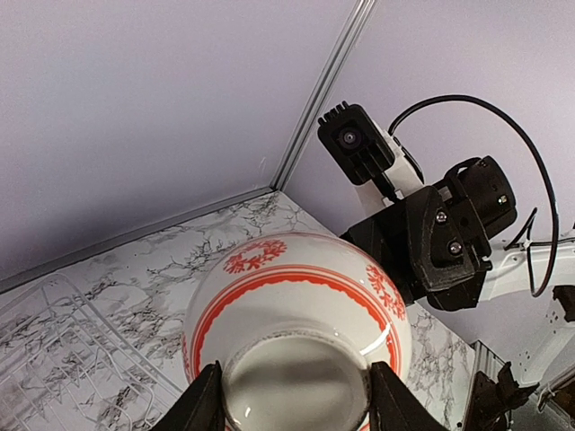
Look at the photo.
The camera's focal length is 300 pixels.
please estimate depth for the bowl at 296,297
102 millimeters.
distance from pixel 340,290 to the bowl at 296,297?
17 millimeters.
Farther one, pixel 177,288 or pixel 317,296?
Pixel 177,288.
Give me the range from the camera to pixel 340,290.
105 millimeters.
Estimate how far from the lens pixel 44,248 is.
375 millimeters.
